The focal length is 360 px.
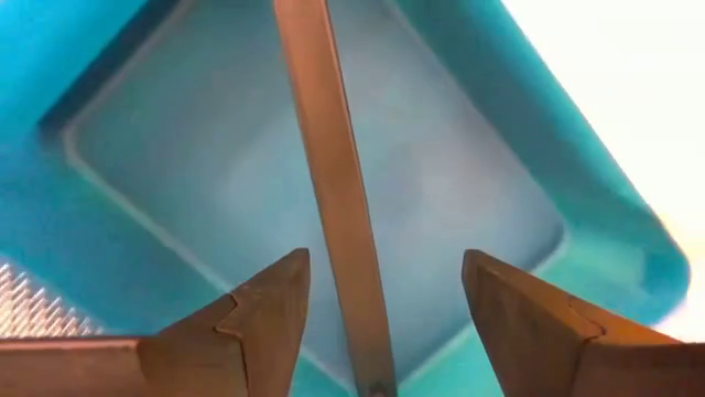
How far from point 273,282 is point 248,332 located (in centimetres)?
2.0

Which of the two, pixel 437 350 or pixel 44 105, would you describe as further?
pixel 437 350

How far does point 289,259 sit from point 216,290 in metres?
0.122

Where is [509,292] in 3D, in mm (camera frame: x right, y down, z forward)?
(35, 20, 80)

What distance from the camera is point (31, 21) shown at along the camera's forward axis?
0.114 metres

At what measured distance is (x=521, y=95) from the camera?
15.1 cm

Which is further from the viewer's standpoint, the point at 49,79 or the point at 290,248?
the point at 290,248

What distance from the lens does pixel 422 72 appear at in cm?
18.1

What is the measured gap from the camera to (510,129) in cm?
18.0

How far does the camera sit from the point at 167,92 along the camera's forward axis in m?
0.173

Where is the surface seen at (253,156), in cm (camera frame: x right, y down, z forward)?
(-5.3, -2.4, 18.5)

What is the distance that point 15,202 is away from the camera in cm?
13.9

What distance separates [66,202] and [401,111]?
0.535 feet

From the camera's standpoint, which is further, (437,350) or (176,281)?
(437,350)

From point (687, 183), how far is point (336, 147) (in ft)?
0.746

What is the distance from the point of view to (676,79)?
19.4cm

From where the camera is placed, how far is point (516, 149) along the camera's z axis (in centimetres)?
19.2
